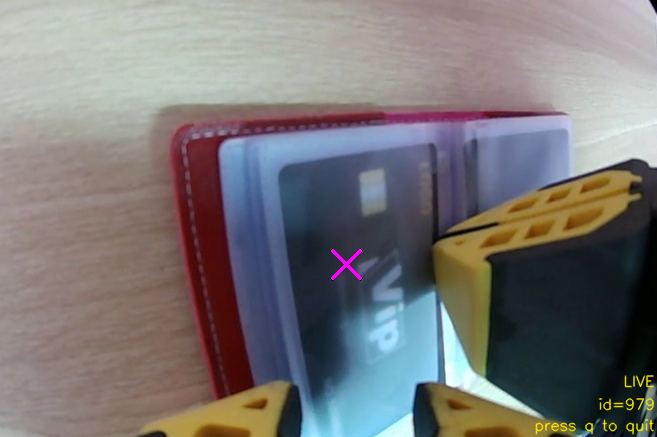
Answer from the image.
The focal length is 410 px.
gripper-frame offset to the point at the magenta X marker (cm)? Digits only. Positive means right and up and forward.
-0.3, 2.3, 2.5
